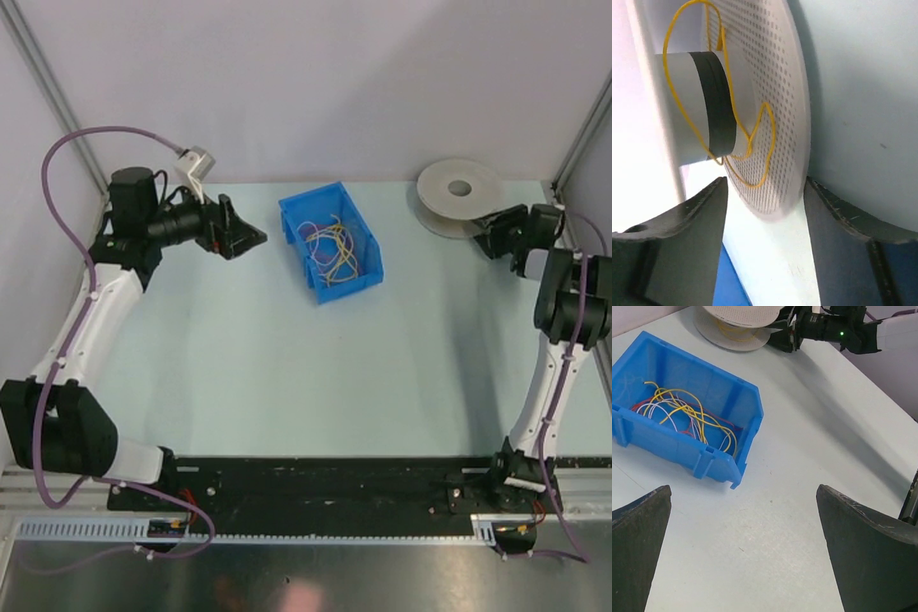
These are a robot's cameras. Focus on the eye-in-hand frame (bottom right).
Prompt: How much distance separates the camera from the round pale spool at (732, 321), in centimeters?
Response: Roughly 52.4 cm

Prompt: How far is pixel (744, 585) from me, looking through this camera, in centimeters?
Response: Roughly 39.2 cm

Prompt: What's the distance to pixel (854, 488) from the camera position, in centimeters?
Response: Roughly 56.5 cm

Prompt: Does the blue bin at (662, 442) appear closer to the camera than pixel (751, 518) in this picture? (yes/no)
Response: Yes

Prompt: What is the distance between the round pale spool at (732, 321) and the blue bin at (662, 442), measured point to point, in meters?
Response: Roughly 0.322 m

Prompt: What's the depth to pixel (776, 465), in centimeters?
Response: Roughly 50.8 cm

